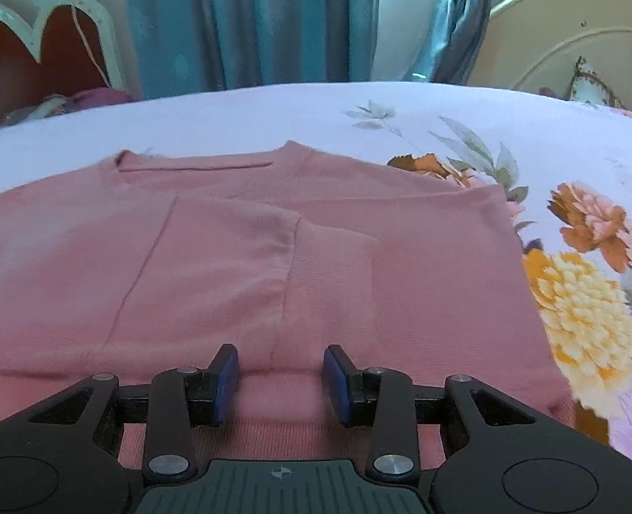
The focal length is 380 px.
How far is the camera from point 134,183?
0.301 metres

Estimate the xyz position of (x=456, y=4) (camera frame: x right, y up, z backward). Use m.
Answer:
(0.458, 0.783, -0.946)

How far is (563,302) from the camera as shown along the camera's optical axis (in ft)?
0.712

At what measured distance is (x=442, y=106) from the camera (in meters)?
0.405

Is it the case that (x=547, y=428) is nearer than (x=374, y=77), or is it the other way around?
(x=547, y=428)

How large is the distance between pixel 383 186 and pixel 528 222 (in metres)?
0.123

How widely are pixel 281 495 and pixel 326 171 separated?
0.273 meters

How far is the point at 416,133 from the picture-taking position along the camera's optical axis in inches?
14.19

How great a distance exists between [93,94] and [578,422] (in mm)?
1581

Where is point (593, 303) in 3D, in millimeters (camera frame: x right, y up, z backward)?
(195, -32, -213)

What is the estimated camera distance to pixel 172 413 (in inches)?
2.81

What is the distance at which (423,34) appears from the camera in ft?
3.652

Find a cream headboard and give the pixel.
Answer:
[589, 41]

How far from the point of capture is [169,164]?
324mm

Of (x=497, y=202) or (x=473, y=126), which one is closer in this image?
(x=497, y=202)

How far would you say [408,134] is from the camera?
35.9 centimetres

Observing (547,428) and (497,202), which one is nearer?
(547,428)

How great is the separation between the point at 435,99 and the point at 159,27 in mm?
1073
